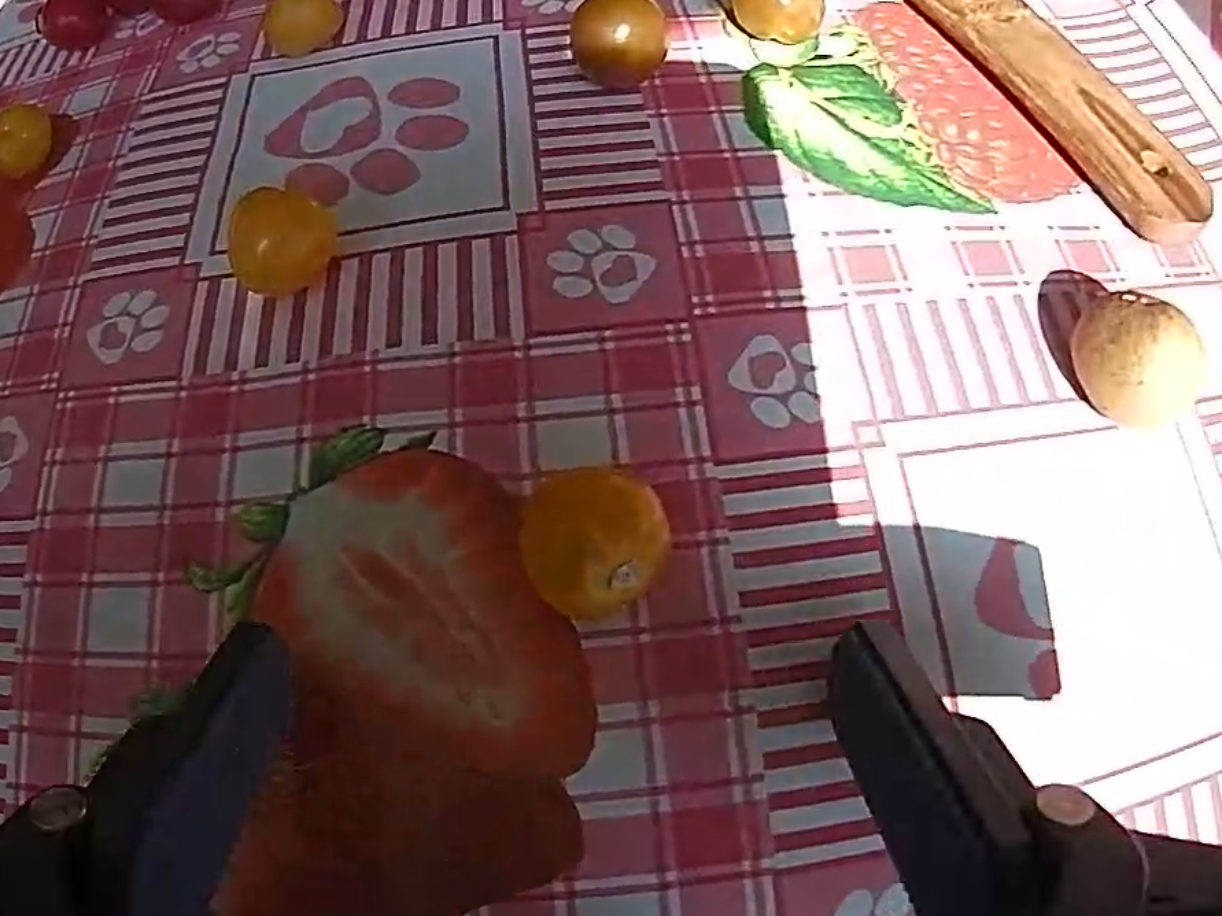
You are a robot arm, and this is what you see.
1. How far away does the orange fruit @ x=590, y=528 sit from the point where this was shot?
(a) 18.9 cm
(b) 51.1 cm
(c) 11.5 cm
(d) 31.1 cm
(c) 11.5 cm
2. Estimate the orange fruit @ x=590, y=528's real width, not how big it looks in the image.
2.1 cm
3. At what distance from the camera does the pale round fruit @ x=1139, y=354 appear?
(a) 5.4 cm
(b) 11.8 cm
(b) 11.8 cm
4. Please determine how far apart the pale round fruit @ x=1139, y=354 and the orange fruit @ x=590, y=528 are.
(a) 24.2 cm
(b) 38.1 cm
(c) 9.7 cm
(d) 15.3 cm
(c) 9.7 cm
